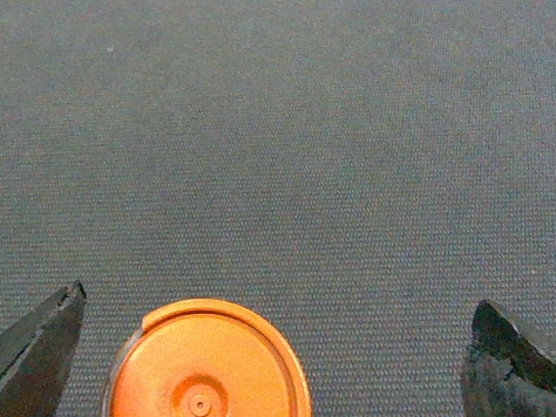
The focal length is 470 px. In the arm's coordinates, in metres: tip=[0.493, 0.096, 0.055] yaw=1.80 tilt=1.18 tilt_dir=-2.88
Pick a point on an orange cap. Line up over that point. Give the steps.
Orange cap: at (207, 390)
Spot straight below the gripper: (260, 313)
Offset right in the image ≈ -0.012 m
Offset up in the image ≈ -0.017 m
Image right, in the arm's axes = (cos(yaw), sin(yaw)) = (cos(1.80), sin(1.80)) = (-0.227, 0.974)
Image up, in the arm's axes = (-sin(yaw), cos(yaw)) = (-0.974, -0.227)
Move = offset right × image right + offset up × image up = -0.012 × (-0.227, 0.974) + (-0.017) × (-0.974, -0.227) = (0.019, -0.008) m
Target = tip + move = (0.493, 0.096) + (0.019, -0.008) = (0.512, 0.088) m
Length of the move = √(0.019² + (-0.008)²) = 0.021 m
Lined up before moving (within 0.02 m)? 0.021 ≥ 0.02, so no
